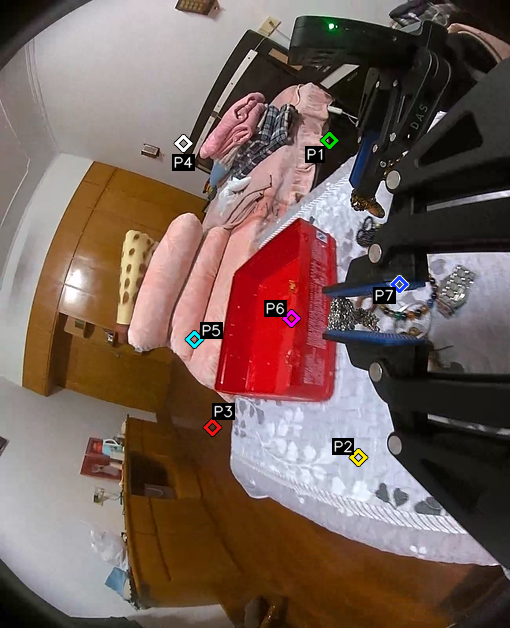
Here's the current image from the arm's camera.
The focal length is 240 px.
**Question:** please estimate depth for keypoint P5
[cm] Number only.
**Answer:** 101.2

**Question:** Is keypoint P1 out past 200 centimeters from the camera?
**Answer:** nope

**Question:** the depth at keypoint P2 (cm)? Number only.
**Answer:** 20.6

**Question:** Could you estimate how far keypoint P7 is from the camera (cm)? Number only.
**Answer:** 7.0

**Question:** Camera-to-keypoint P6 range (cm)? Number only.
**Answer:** 39.4

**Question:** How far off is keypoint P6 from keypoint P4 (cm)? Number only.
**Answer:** 281.5

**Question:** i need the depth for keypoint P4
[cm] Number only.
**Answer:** 214.4

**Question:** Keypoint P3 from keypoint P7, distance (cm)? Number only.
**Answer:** 189.8

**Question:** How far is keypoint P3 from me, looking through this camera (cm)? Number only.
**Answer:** 168.3

